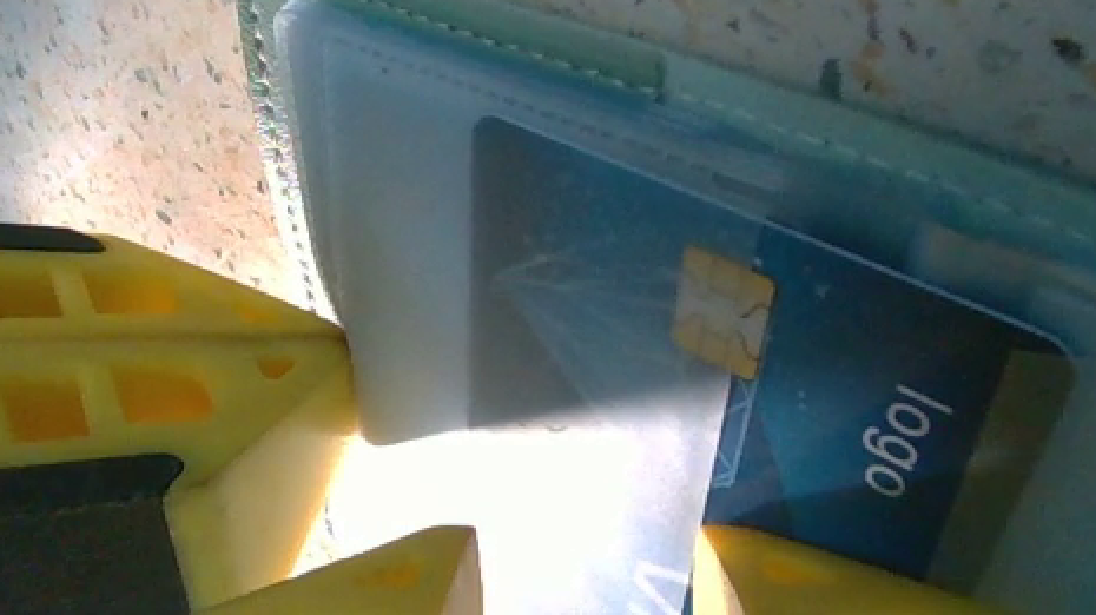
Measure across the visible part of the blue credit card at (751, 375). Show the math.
True size ≈ 5.4 cm
Edge pixels: (474, 258), (1018, 489)
Size in pixels = √((1018 − 474)² + (489 − 258)²) = 591 px
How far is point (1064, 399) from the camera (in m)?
0.064
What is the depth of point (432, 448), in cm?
11.7
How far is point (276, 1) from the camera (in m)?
0.112
